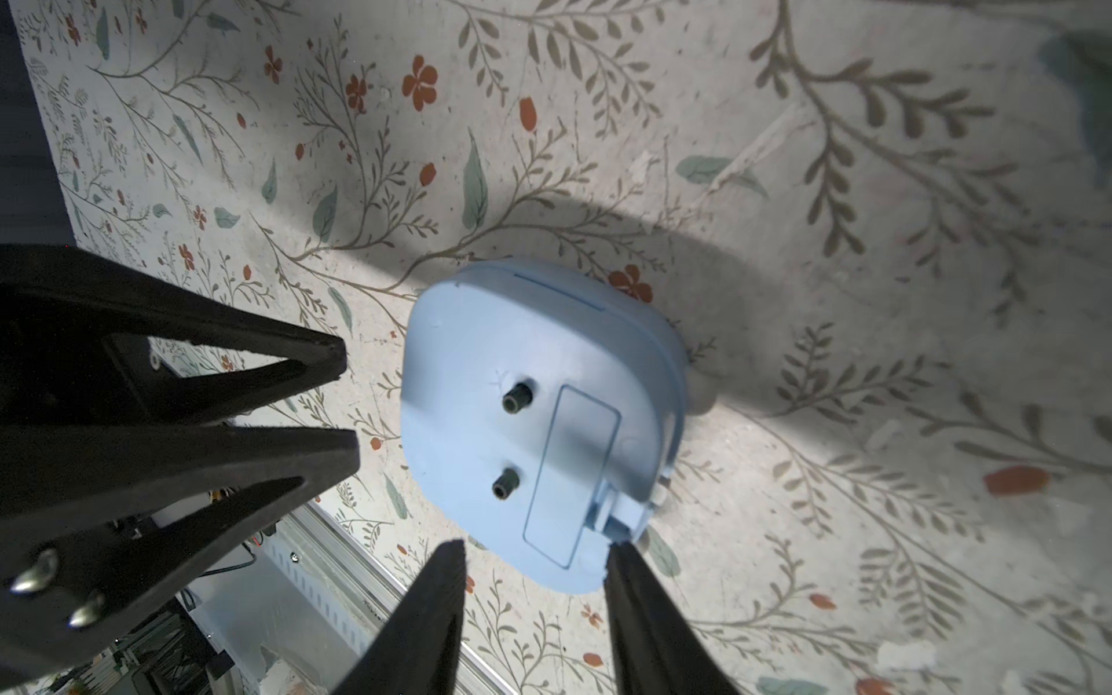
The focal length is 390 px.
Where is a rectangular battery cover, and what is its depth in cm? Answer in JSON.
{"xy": [584, 421], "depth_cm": 10.2}
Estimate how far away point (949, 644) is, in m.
0.110
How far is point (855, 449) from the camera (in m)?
0.108
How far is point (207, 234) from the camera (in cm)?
25.8
